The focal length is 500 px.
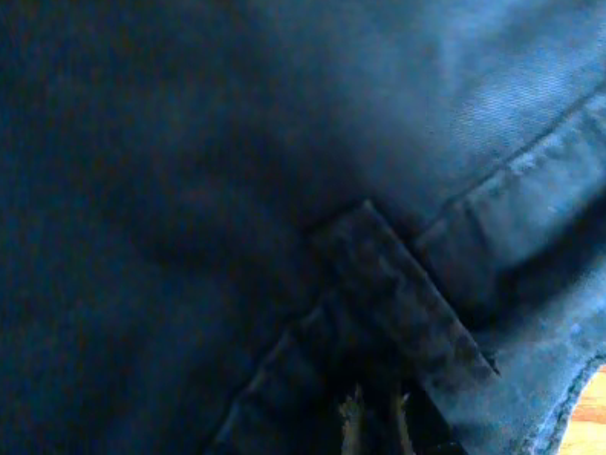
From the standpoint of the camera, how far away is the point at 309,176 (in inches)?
5.03

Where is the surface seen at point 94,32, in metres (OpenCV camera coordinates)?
(-0.047, -0.044, 0.121)

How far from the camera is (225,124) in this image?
0.408 ft

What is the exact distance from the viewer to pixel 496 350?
128mm

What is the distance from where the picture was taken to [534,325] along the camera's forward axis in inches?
5.24

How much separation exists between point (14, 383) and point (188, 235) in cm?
4.7

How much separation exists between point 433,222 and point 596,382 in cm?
7.5

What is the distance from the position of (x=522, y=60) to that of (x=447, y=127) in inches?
1.36

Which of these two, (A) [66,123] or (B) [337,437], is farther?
(A) [66,123]

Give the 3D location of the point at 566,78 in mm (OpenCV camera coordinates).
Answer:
(83, -47, 145)

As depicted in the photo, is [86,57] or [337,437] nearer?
[337,437]

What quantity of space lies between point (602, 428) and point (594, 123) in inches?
3.81

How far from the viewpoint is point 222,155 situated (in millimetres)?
124

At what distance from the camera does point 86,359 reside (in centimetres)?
11.9

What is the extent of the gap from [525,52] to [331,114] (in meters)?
0.066

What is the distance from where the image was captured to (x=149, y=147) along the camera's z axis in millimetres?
122

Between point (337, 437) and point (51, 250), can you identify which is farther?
point (51, 250)

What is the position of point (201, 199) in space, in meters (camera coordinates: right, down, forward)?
(-0.024, -0.007, 0.124)

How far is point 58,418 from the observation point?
0.117m

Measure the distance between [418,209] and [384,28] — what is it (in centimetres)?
5.0

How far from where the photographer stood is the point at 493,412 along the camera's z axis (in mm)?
126
